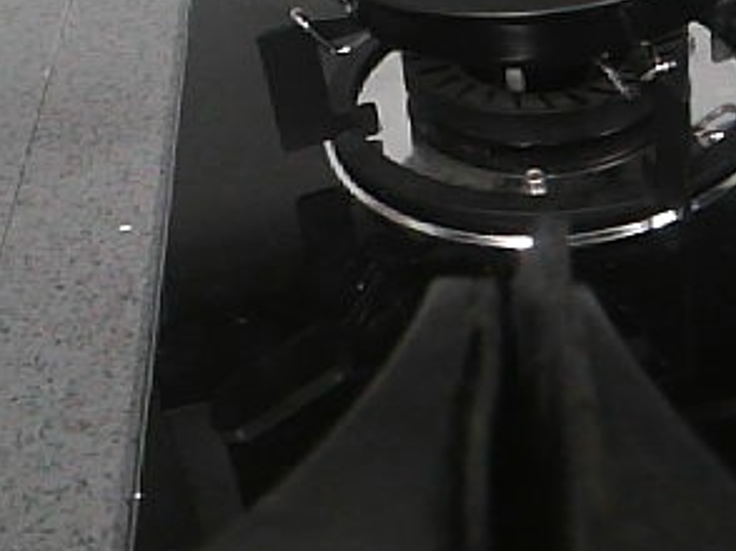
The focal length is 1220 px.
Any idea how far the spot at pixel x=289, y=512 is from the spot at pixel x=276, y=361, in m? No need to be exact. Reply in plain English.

About 0.32 m.

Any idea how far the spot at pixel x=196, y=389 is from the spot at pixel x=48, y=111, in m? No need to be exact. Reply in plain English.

About 0.20 m.

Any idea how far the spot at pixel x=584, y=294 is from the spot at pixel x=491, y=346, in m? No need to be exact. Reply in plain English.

About 0.01 m.

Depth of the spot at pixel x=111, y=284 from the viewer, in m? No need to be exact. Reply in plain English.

It's 0.44 m away.

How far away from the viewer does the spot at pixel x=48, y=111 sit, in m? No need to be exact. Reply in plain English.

Roughly 0.54 m from the viewpoint.

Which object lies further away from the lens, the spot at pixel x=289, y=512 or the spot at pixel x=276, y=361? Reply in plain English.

I think the spot at pixel x=276, y=361.

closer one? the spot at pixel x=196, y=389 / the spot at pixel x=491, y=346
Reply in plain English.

It's the spot at pixel x=491, y=346.

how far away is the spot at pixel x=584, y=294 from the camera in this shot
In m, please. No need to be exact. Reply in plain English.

Somewhere near 0.11 m.

